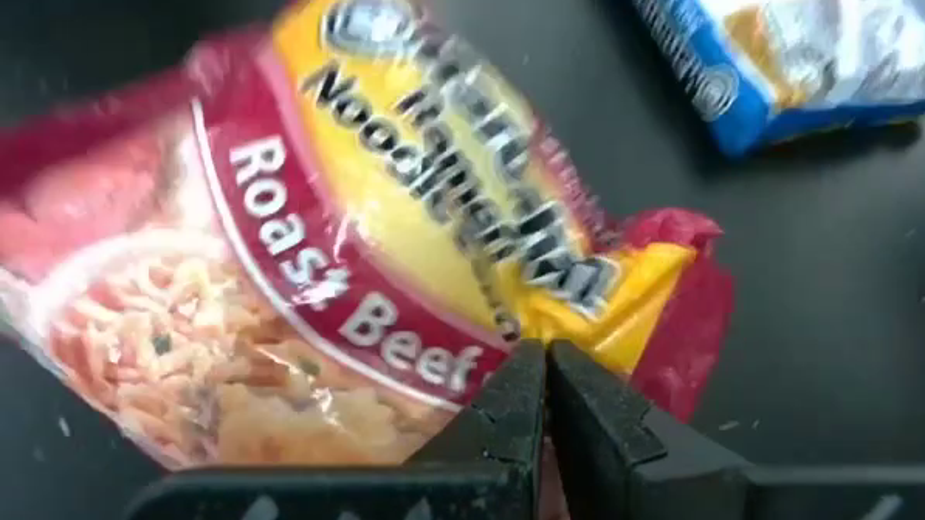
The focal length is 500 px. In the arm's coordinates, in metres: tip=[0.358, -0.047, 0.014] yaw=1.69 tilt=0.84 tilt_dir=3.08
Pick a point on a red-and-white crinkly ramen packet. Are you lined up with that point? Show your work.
Red-and-white crinkly ramen packet: at (304, 222)
Where the gripper would land if lowered straight down: (546, 361)
Gap right in the picture ≈ -0.050 m
Gap up in the picture ≈ 0.017 m
Picture right, in the arm's axes = (cos(yaw), sin(yaw)) = (cos(1.69), sin(1.69)) = (-0.119, 0.993)
Picture up, in the arm's axes = (-sin(yaw), cos(yaw)) = (-0.993, -0.119)
Move = gap right × picture right + gap up × picture up = -0.050 × (-0.119, 0.993) + 0.017 × (-0.993, -0.119) = (-0.011, -0.052) m
Target = tip + move = (0.358, -0.047) + (-0.011, -0.052) = (0.347, -0.099) m
Distance to move = √((-0.011)² + (-0.052)²) = 0.053 m
Lined up (within 0.02 m)? 0.053 ≥ 0.02, so no
